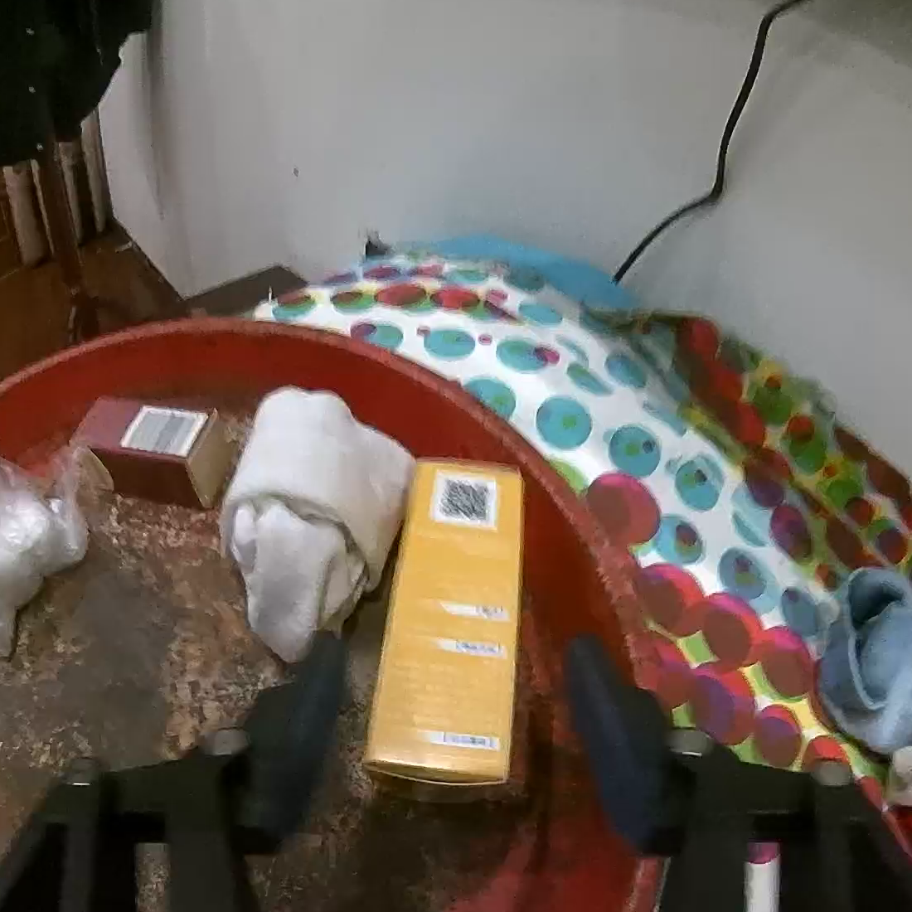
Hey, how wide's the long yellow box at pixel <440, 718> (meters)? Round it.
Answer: 0.03 m
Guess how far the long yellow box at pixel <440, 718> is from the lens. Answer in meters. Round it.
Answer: 0.10 m
